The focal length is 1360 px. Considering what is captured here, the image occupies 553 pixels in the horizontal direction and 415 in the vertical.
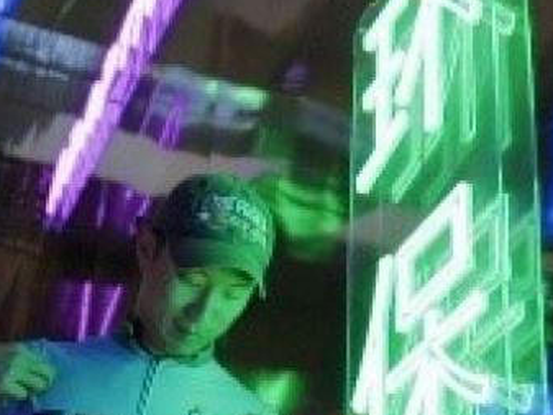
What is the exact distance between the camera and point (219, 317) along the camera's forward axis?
2.43 m

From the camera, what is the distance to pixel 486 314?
277 centimetres

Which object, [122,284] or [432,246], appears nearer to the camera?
[432,246]

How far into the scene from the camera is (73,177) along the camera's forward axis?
8.11 metres

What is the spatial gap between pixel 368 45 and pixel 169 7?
8.34 feet

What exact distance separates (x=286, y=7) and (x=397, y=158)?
9.86 ft

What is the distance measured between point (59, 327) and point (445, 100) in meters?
7.97

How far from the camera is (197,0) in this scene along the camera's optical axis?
6.40 m

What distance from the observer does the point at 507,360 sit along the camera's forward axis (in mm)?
2666

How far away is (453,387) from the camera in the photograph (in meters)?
2.72

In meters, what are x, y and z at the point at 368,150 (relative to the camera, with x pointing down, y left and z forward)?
(-0.16, -0.25, 3.71)

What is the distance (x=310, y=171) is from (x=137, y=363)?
18.6ft

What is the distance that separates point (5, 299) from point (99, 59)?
529 cm

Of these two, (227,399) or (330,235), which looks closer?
(227,399)

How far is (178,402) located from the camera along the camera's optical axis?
92.9 inches

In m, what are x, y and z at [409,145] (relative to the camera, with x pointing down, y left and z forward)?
(-0.16, -0.34, 3.45)

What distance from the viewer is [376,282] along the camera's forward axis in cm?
319

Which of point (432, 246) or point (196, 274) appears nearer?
point (196, 274)

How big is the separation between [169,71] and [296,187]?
4.68 feet

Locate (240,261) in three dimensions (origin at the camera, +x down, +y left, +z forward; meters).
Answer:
(0.09, 0.06, 2.37)

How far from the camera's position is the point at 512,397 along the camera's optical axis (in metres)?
2.62

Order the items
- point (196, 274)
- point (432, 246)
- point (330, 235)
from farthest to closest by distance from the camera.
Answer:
point (330, 235) → point (432, 246) → point (196, 274)

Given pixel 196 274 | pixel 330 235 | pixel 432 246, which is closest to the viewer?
pixel 196 274
